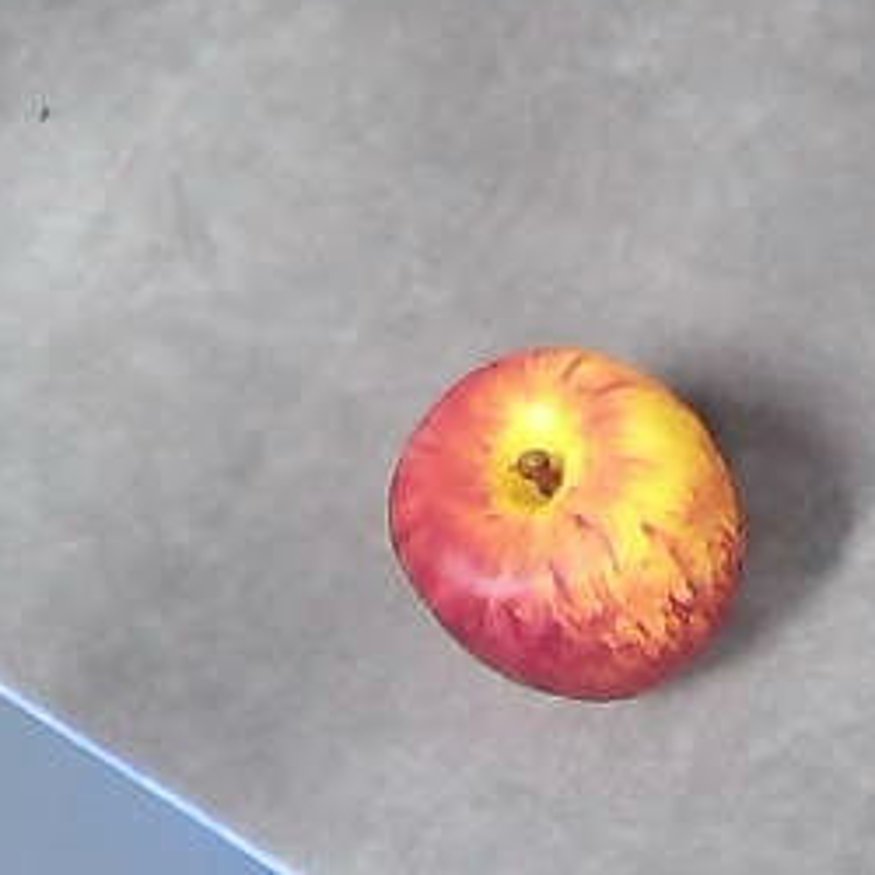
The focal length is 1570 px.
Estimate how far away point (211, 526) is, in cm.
41.8
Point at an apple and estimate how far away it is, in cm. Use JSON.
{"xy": [565, 509], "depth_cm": 31.2}
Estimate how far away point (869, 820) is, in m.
0.332
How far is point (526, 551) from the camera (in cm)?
31.1
